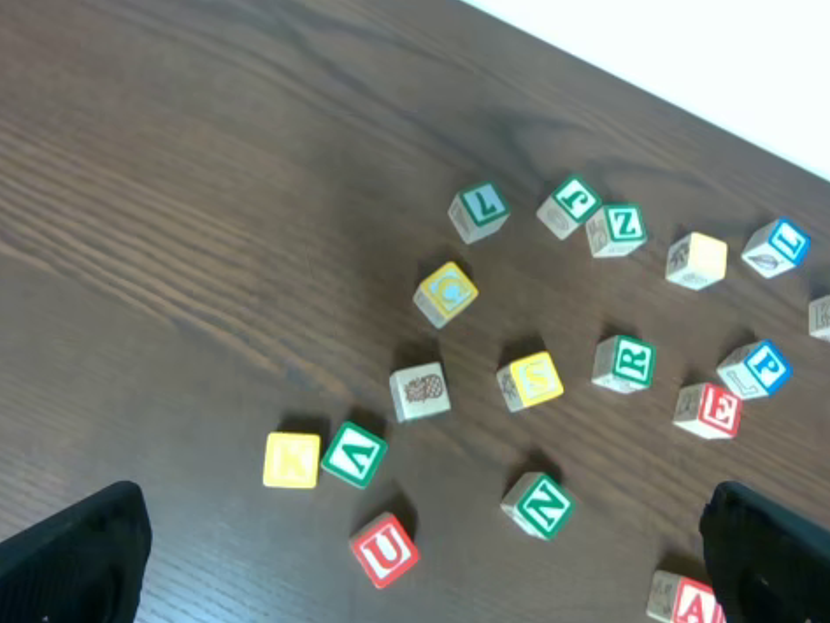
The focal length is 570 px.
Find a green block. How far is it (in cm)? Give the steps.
Position in the image: (357, 451)
Edges: (342, 477), (366, 433)
Size in pixels = sqrt((366 - 342)^2 + (477 - 433)^2) = 50 px
Physical size ≈ 2.9 cm
Depth = focal length * physical size / size in pixels = 570 * 2.9 / 50 = 33.1 cm
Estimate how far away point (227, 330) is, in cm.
37.6
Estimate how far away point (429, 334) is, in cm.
40.0
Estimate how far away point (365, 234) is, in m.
0.41
